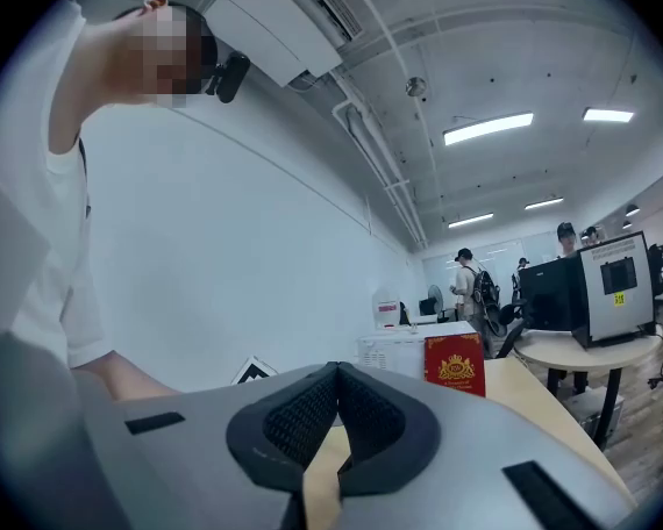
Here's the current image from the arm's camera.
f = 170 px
Which lies at a shorter distance from the camera: point (437,133) or point (189,380)?
A) point (437,133)
B) point (189,380)
B
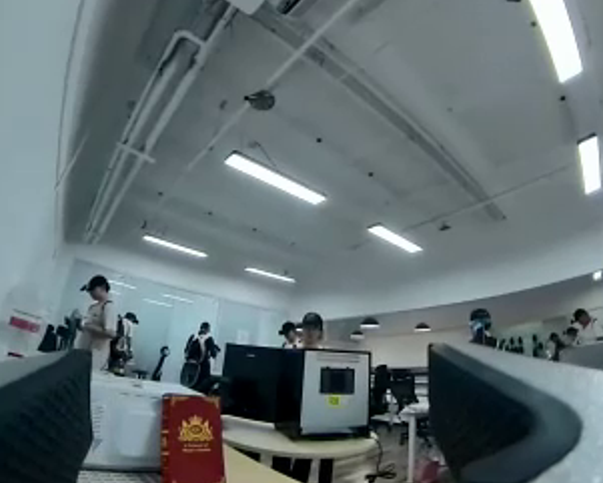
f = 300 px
Which lies at a shorter distance from the camera: point (337,425) or point (533,149)?
A) point (533,149)
B) point (337,425)
B
